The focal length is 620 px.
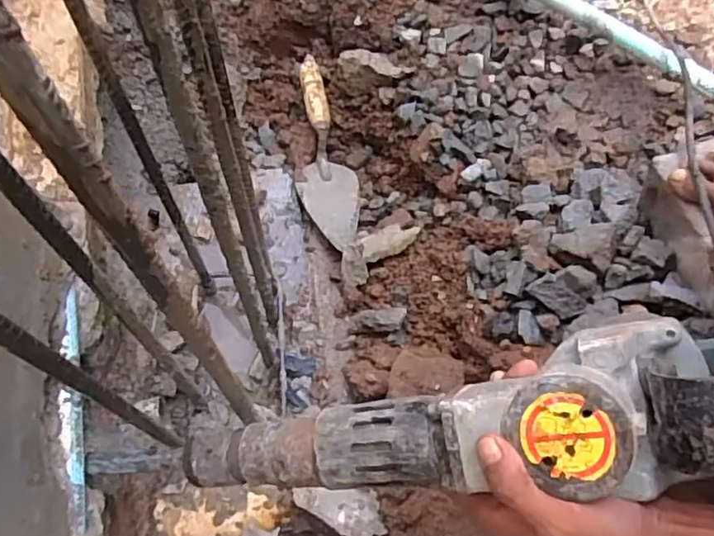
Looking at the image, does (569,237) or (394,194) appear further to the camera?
(394,194)

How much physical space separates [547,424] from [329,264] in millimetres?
535

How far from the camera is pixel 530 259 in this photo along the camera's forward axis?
0.703 m

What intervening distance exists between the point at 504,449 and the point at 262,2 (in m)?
0.833

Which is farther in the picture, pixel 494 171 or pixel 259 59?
pixel 259 59

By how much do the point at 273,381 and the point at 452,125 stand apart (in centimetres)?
39.9

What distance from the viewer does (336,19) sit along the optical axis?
91.1 centimetres

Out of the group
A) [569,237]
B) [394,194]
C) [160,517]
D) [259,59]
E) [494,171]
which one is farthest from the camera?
[259,59]

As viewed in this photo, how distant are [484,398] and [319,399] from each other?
44.1 centimetres

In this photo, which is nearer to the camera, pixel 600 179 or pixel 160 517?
pixel 160 517

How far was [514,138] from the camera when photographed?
82.9 cm

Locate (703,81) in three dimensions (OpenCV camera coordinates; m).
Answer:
(0.434, -0.233, 0.760)

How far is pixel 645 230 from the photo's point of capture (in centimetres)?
69.2

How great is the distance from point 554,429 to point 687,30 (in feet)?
2.368

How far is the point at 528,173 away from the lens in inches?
31.23

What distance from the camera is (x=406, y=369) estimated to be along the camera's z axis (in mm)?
665

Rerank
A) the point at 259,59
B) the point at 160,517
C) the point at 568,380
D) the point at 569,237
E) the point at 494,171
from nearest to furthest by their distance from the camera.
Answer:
the point at 568,380, the point at 160,517, the point at 569,237, the point at 494,171, the point at 259,59

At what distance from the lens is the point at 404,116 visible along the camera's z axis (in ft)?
2.750

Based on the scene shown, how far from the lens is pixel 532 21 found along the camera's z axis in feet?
2.850

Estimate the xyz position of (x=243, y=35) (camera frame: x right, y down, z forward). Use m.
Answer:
(-0.176, -0.363, 0.970)

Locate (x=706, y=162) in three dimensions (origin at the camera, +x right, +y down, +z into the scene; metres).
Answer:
(0.356, -0.108, 0.619)

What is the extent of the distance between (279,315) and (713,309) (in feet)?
1.640

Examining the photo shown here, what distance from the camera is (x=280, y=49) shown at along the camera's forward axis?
0.968 meters
